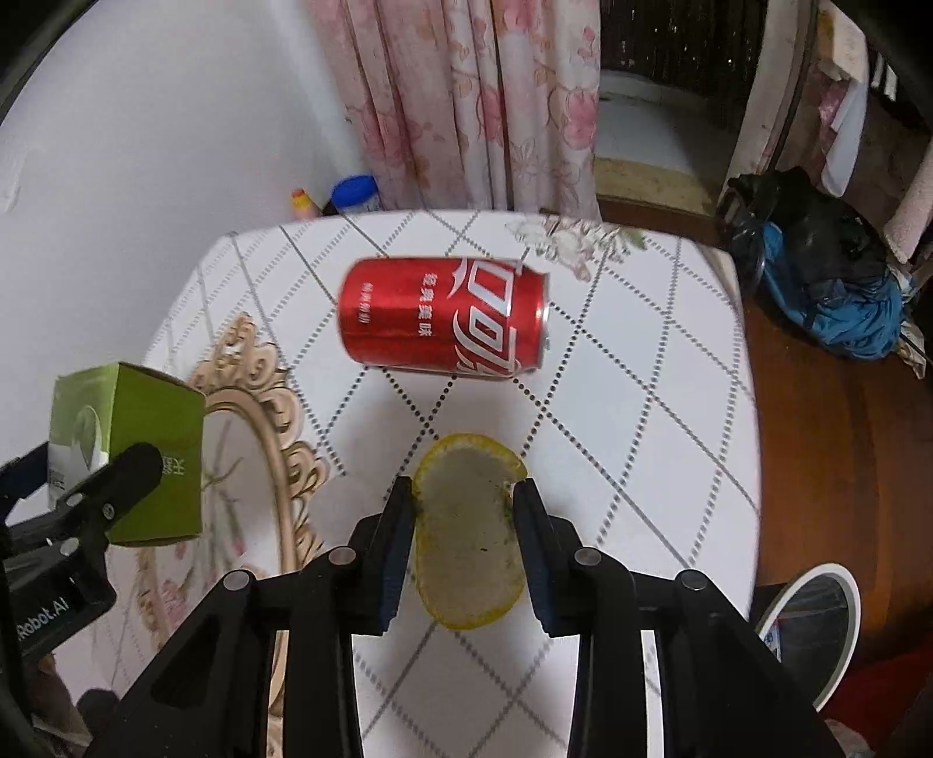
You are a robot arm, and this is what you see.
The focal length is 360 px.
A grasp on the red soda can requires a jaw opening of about 59 millimetres.
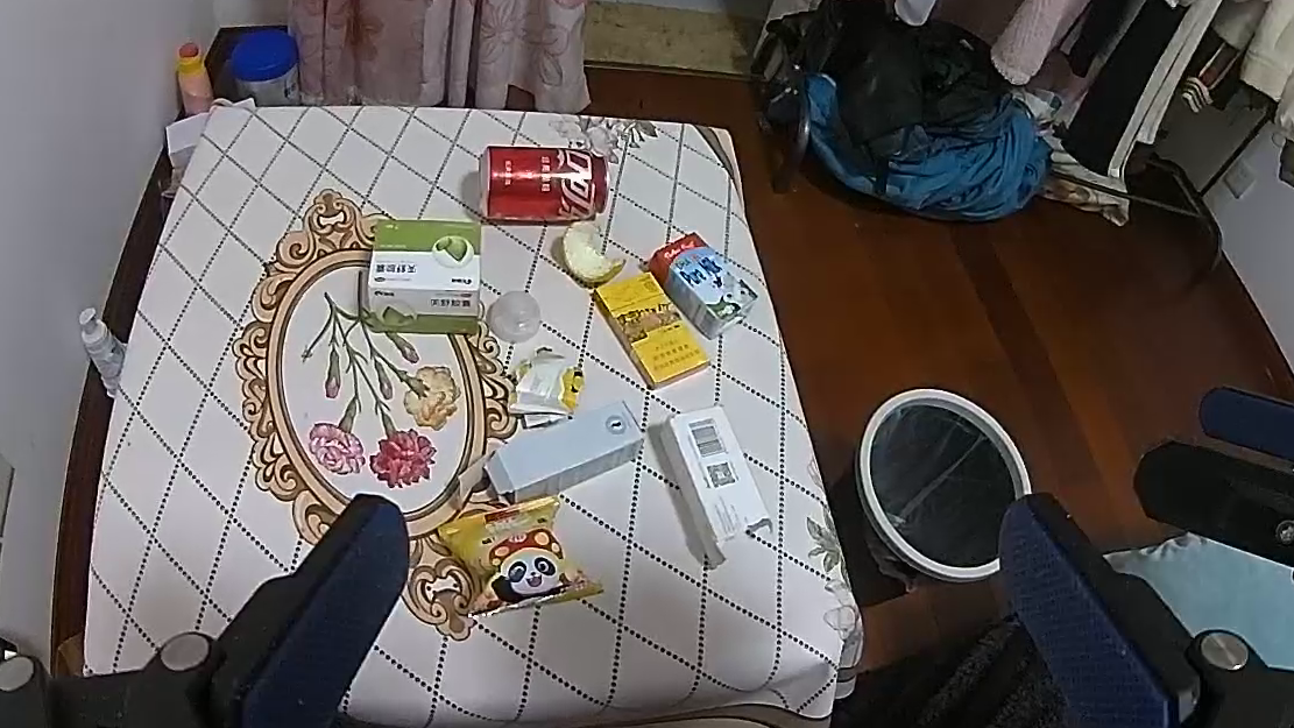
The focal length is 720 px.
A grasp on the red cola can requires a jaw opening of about 64 millimetres.
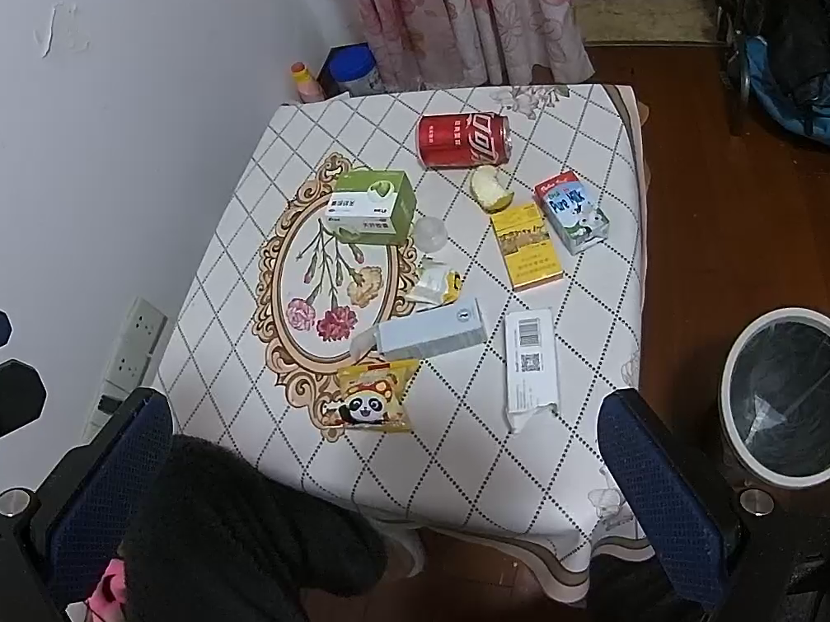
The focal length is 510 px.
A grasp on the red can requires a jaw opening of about 64 millimetres.
